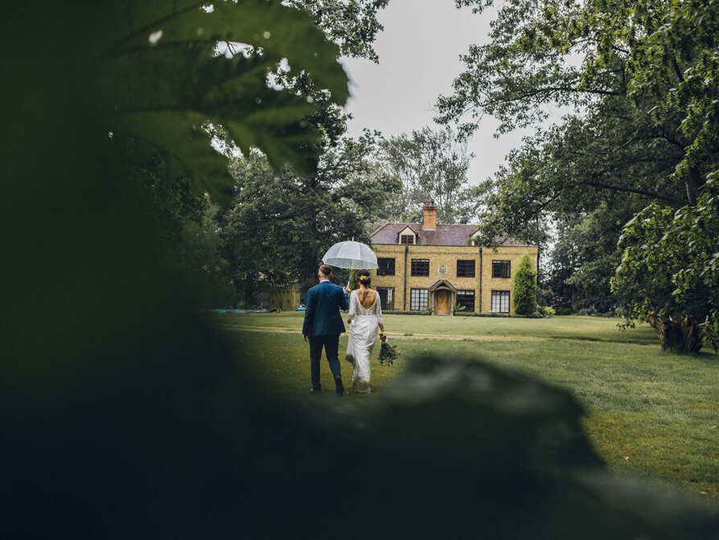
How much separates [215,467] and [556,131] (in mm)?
19444

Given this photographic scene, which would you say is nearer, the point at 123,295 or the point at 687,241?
the point at 123,295

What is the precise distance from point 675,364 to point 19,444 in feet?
51.5

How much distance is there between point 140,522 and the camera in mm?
322

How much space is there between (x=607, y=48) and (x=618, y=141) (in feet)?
34.6

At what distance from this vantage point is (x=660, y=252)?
647 centimetres

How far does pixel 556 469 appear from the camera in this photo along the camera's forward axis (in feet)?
1.68

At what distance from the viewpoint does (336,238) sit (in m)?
31.8

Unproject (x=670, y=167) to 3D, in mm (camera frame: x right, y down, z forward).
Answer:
(10022, -3308, 16394)

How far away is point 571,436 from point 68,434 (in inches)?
20.1

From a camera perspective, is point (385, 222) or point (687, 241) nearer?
point (687, 241)

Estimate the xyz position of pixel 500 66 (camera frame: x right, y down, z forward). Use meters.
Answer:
(4.19, -6.06, 15.11)

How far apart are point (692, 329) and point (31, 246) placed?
1816 centimetres

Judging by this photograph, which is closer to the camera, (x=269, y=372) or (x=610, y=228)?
(x=269, y=372)

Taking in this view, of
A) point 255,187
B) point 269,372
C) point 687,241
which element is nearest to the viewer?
point 269,372

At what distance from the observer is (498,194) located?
660 inches

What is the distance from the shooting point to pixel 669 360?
13976mm

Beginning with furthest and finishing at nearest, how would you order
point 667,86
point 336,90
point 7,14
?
1. point 667,86
2. point 336,90
3. point 7,14

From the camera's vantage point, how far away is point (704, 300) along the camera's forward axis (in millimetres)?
18578

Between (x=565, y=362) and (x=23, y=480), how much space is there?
14251 mm

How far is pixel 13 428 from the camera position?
28 cm

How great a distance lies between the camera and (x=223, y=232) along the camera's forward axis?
30.7 inches

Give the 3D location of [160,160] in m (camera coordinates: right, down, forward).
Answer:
(-0.17, -0.09, 0.43)
